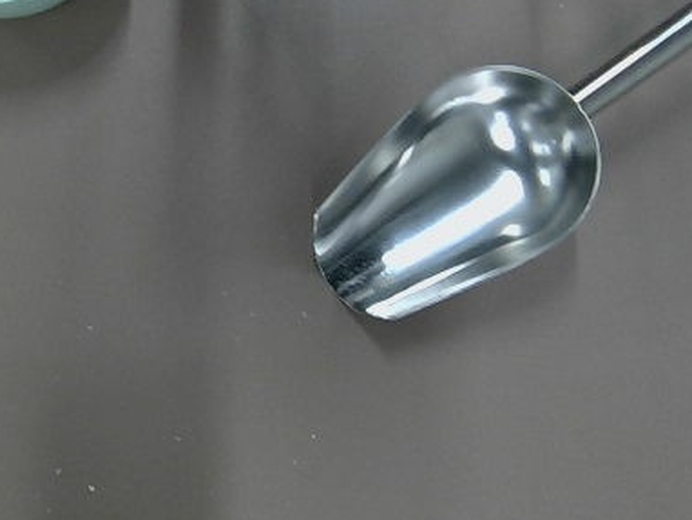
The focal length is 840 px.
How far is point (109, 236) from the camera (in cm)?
46.0
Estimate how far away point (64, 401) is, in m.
0.445
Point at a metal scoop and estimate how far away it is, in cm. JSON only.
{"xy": [484, 176], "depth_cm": 42.6}
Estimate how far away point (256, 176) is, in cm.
46.1
